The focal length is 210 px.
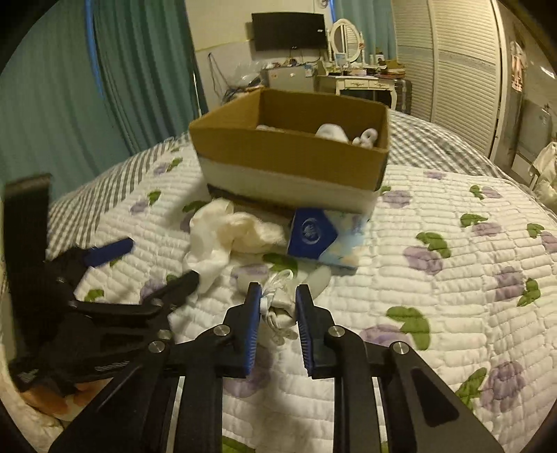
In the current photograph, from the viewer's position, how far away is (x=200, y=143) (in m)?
0.221

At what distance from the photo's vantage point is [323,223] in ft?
0.679

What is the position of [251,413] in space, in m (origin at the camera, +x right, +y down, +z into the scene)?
(-0.018, 0.125, 0.111)

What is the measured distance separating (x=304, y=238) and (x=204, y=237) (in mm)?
94

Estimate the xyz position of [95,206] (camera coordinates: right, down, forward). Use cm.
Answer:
(-39.1, -5.8, 33.4)

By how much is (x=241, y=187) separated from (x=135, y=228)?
179mm

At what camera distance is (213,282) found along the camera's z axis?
0.666 feet

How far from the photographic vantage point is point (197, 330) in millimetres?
166

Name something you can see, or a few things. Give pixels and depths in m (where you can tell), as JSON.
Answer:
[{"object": "blue tissue pack", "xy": [322, 240], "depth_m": 0.202}, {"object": "cardboard box", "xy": [289, 160], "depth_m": 0.194}, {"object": "small white pouch", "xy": [280, 309]}]

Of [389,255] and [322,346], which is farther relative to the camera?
[389,255]

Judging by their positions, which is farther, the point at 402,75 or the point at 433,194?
the point at 402,75

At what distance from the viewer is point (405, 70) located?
164.1 centimetres

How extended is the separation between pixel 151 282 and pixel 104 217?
218mm

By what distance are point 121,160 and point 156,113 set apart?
1.837 feet

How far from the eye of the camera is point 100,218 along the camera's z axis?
310 mm

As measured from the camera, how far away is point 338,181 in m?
0.191

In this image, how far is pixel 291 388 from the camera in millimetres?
123

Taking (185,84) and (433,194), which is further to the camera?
(185,84)
